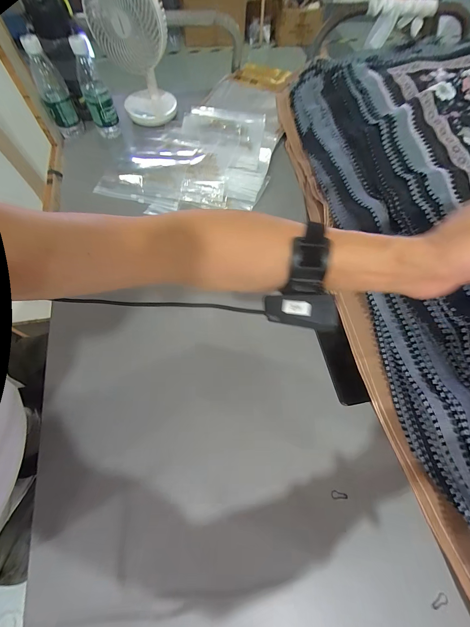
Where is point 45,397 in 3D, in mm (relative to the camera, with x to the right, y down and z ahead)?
(-288, 128, 395)

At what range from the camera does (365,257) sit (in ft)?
0.781

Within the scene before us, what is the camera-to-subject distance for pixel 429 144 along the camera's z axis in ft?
1.446

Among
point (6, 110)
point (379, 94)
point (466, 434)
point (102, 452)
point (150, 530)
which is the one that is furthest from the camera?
point (6, 110)

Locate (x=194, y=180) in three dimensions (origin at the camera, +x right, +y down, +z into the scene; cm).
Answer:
(-8.7, -29.1, 56.7)

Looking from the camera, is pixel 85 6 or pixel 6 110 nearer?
pixel 85 6

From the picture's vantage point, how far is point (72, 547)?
331mm

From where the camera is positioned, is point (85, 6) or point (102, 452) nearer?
point (102, 452)

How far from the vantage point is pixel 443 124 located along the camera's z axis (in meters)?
0.466

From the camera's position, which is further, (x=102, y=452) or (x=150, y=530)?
(x=102, y=452)

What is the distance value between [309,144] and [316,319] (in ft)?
1.773

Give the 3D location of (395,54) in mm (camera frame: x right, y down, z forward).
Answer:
(381, -614, 617)

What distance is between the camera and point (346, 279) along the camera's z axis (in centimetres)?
25.1

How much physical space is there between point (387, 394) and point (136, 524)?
397 millimetres

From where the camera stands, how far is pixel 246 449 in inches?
15.86

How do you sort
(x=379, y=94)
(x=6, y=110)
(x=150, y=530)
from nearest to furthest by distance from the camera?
(x=150, y=530) < (x=379, y=94) < (x=6, y=110)

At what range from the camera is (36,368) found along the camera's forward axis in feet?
1.568

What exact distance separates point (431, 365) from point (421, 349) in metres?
0.024

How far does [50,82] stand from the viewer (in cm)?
57.5

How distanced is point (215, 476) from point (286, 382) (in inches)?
6.90

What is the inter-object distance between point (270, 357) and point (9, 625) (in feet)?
3.907

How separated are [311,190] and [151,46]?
0.452 meters

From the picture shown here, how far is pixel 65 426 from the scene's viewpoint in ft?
1.289
